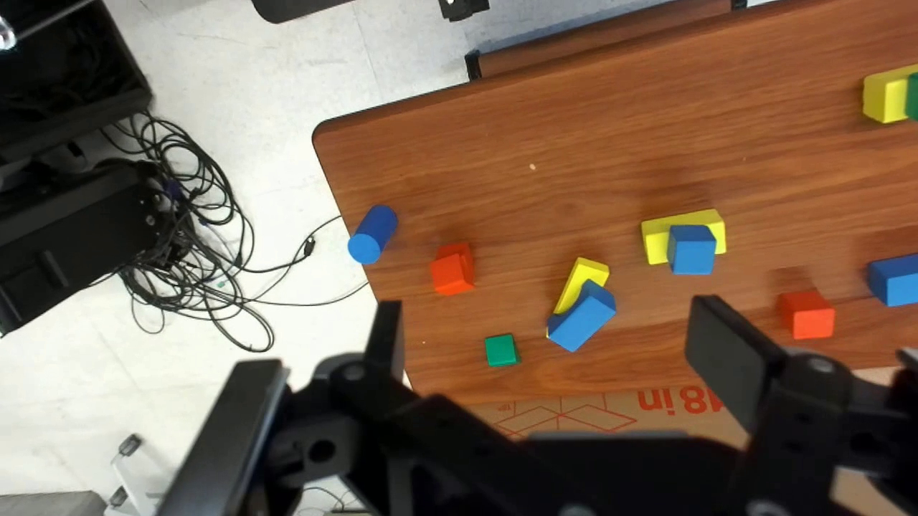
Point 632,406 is 0.7 inches above the table.
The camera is 17.1 inches above the table.
